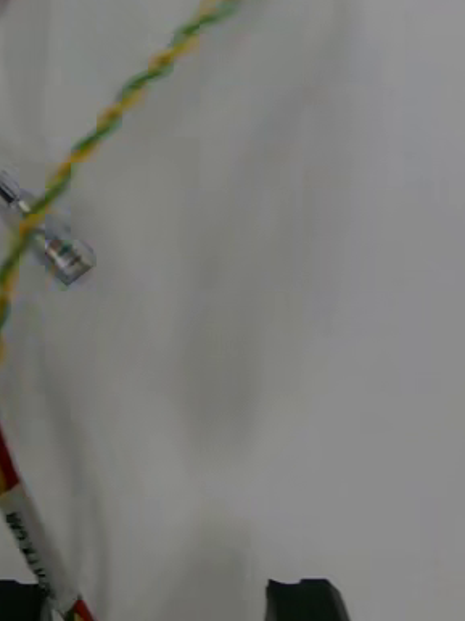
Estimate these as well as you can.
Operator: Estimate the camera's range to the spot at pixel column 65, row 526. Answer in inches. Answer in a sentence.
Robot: The spot at pixel column 65, row 526 lies at roughly 5 in from the camera.
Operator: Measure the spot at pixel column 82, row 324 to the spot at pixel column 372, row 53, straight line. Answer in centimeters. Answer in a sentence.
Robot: The real-world distance between the spot at pixel column 82, row 324 and the spot at pixel column 372, row 53 is approximately 7 cm.
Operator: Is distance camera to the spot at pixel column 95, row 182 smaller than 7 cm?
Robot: no
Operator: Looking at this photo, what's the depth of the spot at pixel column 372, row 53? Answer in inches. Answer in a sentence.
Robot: The range from the camera to the spot at pixel column 372, row 53 is 4 in.
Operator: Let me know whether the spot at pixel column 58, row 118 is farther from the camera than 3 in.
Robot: yes
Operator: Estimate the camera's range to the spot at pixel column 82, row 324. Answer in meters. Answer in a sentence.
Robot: The depth of the spot at pixel column 82, row 324 is 0.11 m.
